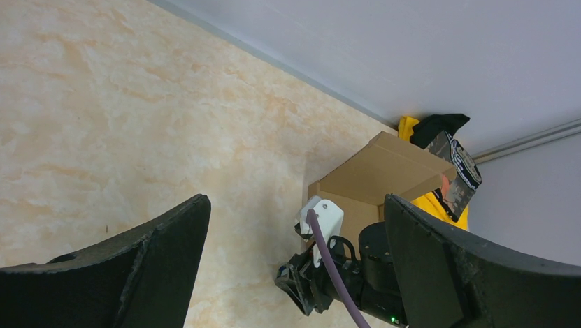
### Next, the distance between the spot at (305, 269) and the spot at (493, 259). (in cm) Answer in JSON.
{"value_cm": 32.5}

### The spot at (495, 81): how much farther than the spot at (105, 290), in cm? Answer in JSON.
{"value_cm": 60.9}

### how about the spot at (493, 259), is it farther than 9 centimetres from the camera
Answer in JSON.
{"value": false}

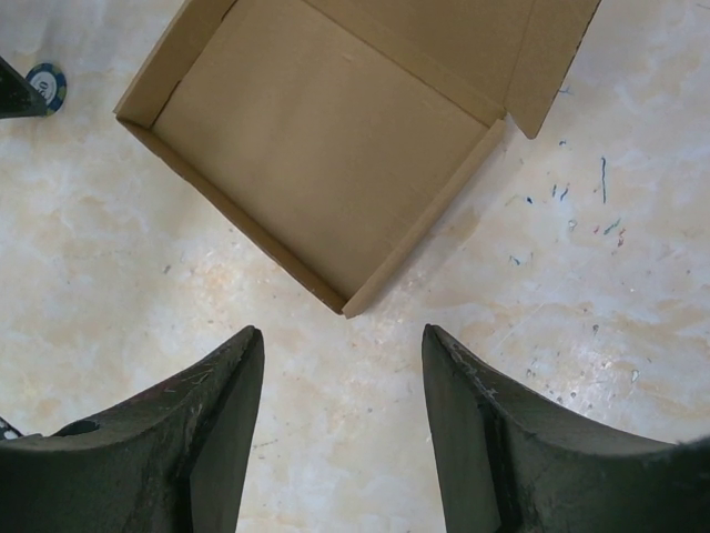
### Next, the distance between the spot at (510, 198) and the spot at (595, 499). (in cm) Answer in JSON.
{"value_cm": 23.3}

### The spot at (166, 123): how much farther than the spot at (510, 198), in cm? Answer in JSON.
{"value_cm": 6.1}

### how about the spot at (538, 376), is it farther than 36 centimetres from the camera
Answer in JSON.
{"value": false}

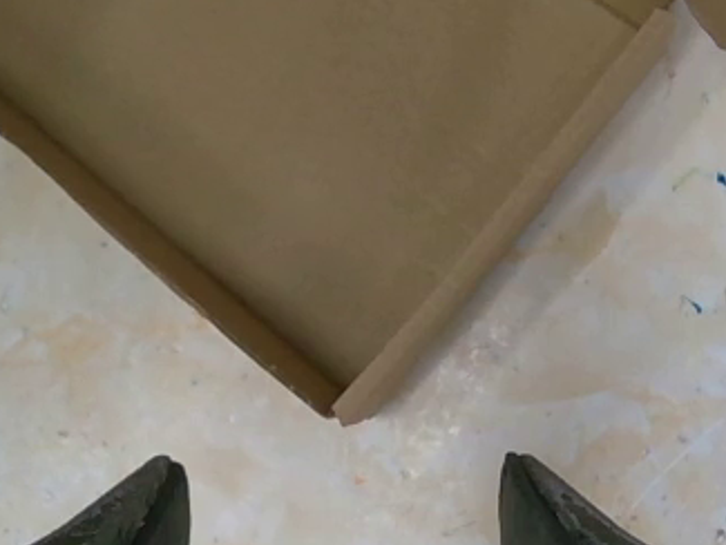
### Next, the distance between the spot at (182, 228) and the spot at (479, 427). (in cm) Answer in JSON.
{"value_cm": 10.8}

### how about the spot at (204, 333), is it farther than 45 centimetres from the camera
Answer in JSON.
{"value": false}

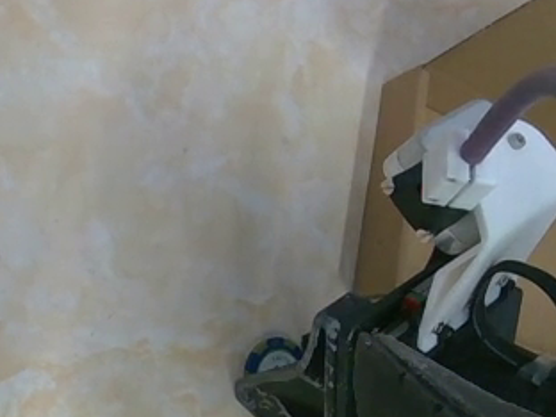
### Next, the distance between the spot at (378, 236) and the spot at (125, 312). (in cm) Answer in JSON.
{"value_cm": 15.5}

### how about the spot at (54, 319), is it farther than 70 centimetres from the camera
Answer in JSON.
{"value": false}

